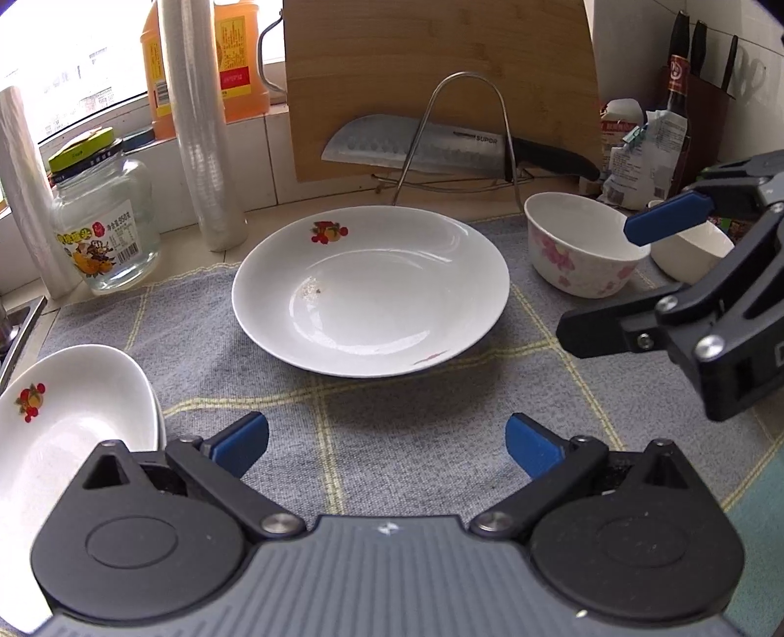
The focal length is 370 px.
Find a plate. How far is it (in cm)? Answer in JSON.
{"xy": [371, 289], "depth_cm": 25.7}
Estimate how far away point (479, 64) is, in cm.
27.7
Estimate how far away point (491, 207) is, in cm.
36.6
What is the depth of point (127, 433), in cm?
16.6
